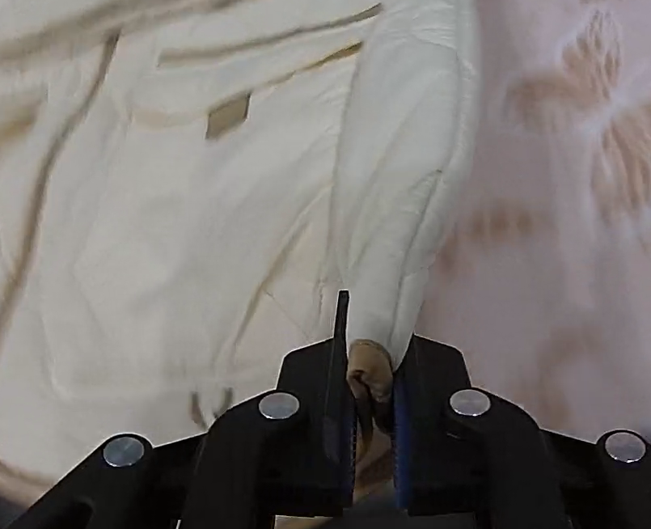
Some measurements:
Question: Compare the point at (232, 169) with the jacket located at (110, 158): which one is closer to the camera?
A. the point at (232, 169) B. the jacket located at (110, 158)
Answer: A. the point at (232, 169)

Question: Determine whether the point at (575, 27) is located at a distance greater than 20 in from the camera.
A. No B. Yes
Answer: A. No

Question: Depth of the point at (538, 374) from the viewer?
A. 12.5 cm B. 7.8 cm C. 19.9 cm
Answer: C. 19.9 cm

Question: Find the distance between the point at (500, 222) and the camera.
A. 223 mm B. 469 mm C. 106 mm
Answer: A. 223 mm

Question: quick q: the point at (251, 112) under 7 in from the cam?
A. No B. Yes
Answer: A. No

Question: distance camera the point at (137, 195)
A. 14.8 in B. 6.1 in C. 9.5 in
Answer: C. 9.5 in

